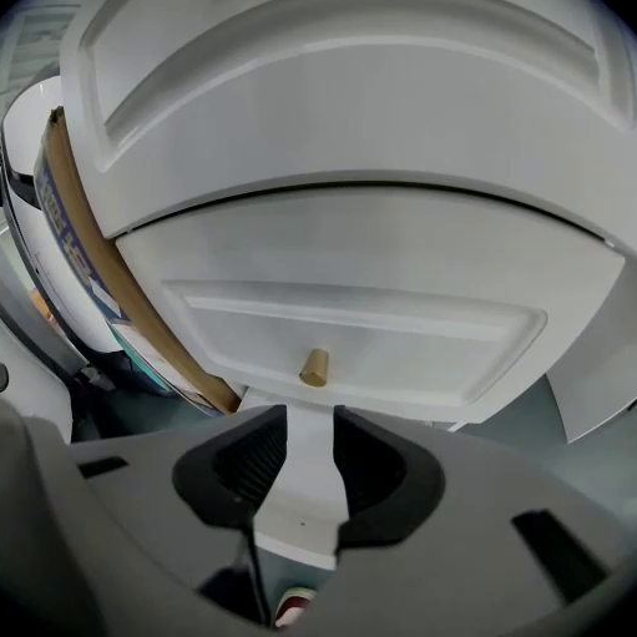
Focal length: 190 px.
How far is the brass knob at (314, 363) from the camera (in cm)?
13.9
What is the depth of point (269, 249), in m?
0.092
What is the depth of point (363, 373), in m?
0.145
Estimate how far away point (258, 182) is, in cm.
6.4
